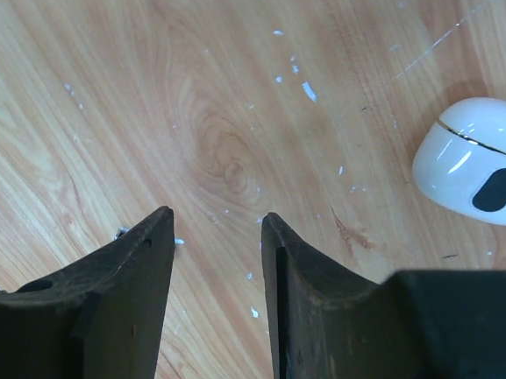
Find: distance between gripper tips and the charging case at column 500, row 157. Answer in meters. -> 0.104 meters.
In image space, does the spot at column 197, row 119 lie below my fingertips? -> No.
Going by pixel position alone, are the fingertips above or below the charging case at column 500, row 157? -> Below.
